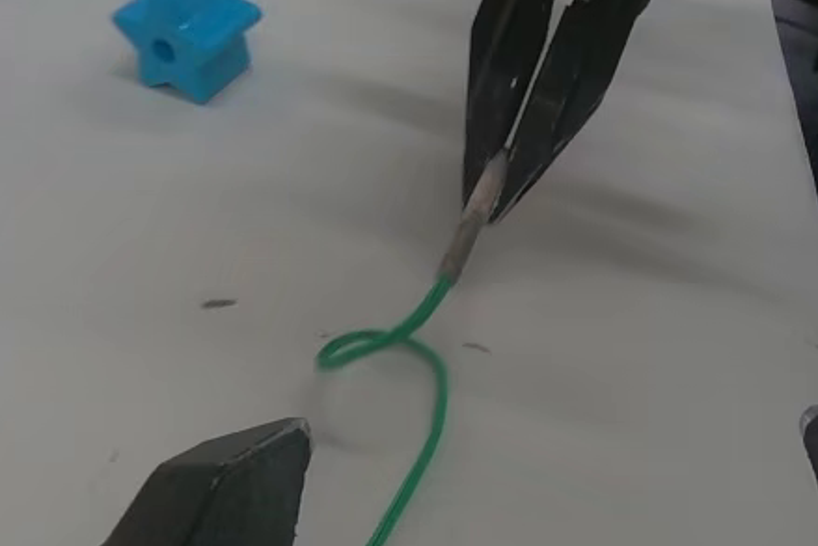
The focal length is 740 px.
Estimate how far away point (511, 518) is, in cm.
14.6
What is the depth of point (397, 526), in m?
0.141
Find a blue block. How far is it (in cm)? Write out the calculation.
Position in the image: (185, 41)
Edge pixels: (139, 70), (247, 0)
Span in pixels = sqrt((247 - 139)**2 + (70 - 0)**2) = 129 px
Real span ~ 3.8 cm
Distance from the camera = focal length * real span / span in pixels = 740 * 3.8 / 129 = 21.8 cm
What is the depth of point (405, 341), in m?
0.171
